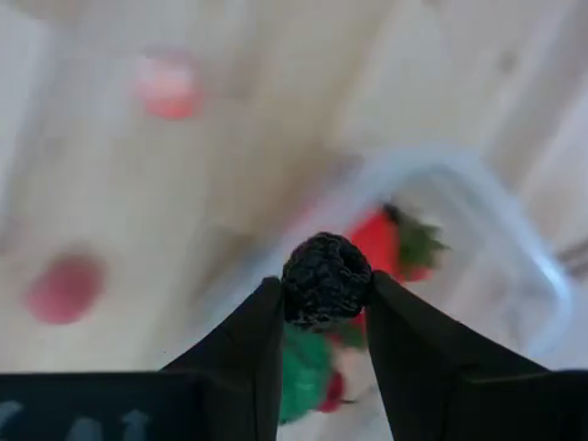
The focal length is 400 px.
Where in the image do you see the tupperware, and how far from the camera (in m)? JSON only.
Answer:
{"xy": [504, 233], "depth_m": 0.254}

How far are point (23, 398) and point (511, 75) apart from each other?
252 mm

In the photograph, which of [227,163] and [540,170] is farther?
[540,170]

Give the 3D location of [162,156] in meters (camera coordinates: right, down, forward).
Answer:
(-0.064, -0.031, 0.192)

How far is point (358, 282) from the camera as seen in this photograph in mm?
101

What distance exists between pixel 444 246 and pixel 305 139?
0.368 feet

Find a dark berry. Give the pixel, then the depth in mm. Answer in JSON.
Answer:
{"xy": [327, 281], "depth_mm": 100}

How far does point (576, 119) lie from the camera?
23.8 centimetres

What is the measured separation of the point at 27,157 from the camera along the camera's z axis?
0.178 m

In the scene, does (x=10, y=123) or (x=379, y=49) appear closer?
(x=10, y=123)

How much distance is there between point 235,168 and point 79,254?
0.091m

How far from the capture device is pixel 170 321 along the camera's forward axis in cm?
22.2

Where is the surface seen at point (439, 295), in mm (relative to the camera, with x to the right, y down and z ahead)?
(94, 49, 259)

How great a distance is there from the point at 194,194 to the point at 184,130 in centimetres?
3.2

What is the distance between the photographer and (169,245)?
0.207 meters

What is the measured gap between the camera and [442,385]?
61 millimetres

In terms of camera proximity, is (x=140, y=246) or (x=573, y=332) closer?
(x=140, y=246)

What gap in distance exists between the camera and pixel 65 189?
7.35 inches

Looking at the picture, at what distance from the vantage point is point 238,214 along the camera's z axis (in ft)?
0.689
